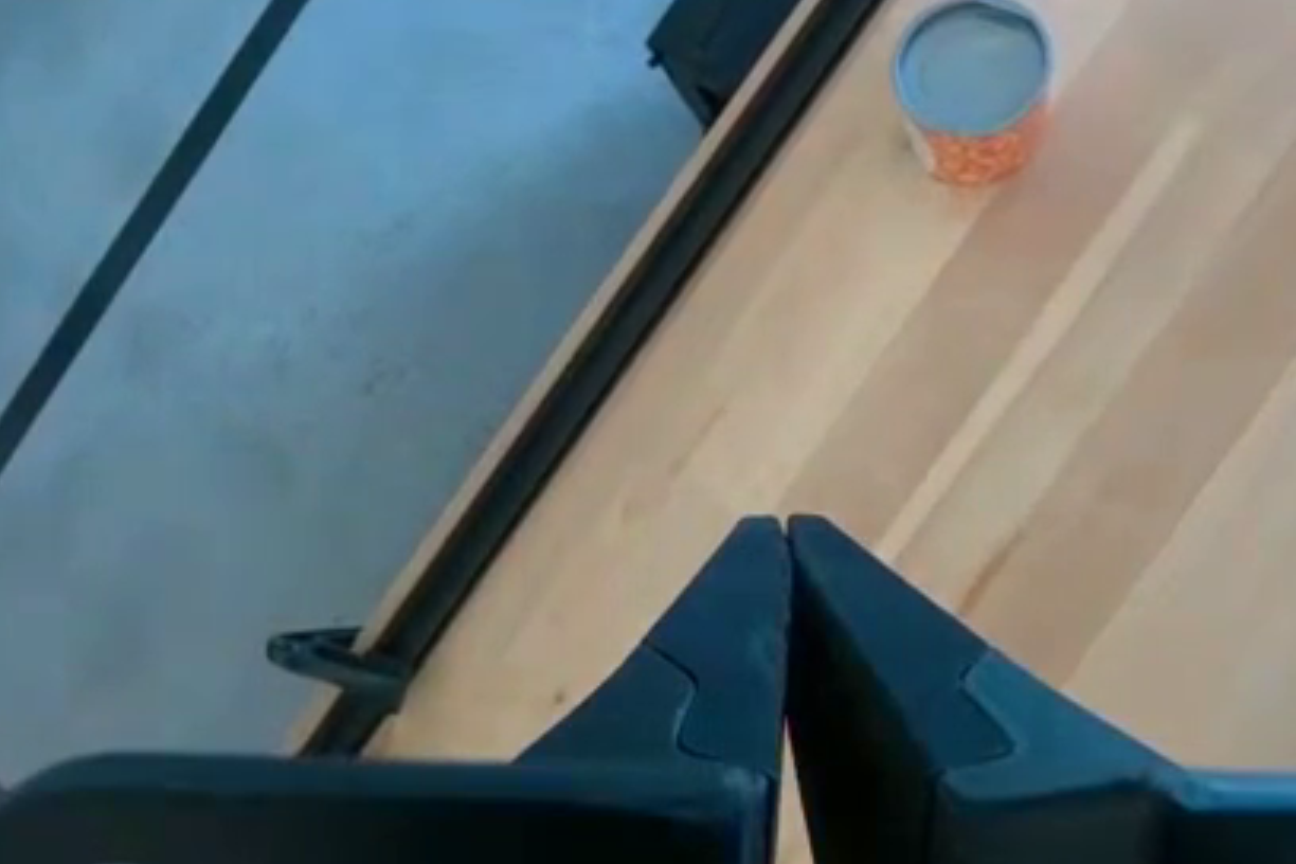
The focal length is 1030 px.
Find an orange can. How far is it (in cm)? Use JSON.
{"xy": [973, 58], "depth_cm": 42.9}
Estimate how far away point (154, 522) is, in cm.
162.0
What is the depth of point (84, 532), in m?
1.66
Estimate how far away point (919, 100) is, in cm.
43.2
